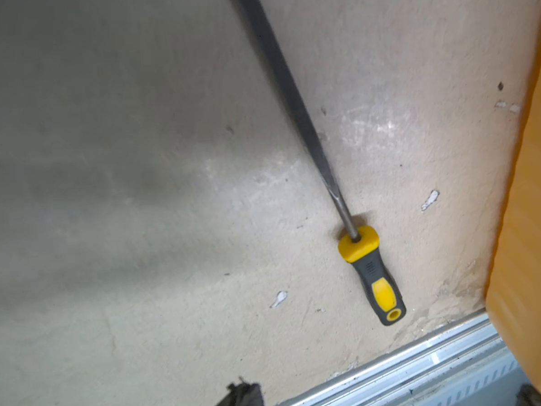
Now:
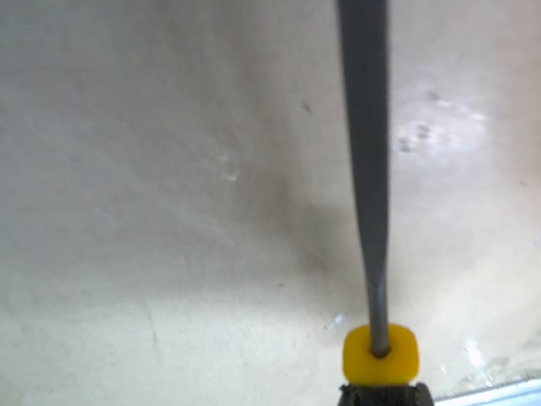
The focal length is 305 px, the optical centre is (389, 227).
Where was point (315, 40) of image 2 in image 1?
[230, 82]
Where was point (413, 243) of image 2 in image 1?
[330, 222]
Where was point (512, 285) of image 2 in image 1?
[414, 245]
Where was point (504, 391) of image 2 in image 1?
[439, 336]
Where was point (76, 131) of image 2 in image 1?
[37, 166]
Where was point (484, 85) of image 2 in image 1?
[357, 100]
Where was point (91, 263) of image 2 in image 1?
[49, 279]
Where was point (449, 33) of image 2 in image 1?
[325, 70]
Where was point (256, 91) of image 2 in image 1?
[188, 121]
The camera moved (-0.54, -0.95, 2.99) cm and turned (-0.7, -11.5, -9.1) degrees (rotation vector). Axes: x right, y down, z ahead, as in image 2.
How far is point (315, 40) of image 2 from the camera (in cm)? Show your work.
Same point in image 1: (230, 82)
Lens distortion: small, but non-square pixels can throw off triangulation
Depth ≈ 5.6 cm
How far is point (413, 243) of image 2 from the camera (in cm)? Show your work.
Same point in image 1: (330, 222)
Lens distortion: small
Corrected for the turn = (330, 222) rotated by (0.7, 11.5, 9.1) degrees = (393, 214)
Disparity in y = 214 - 243 = -29 px
Pixels from centre = 214 - 227 = -13 px
Depth = (focal length × move down - pixels from centre × move ahead) / disparity = (305 × (-0.95) - (-13) × 2.99) / (-29) = (-289.75 - (-38.87)) / (-29) = -250.88 / (-29) = 8.7 cm
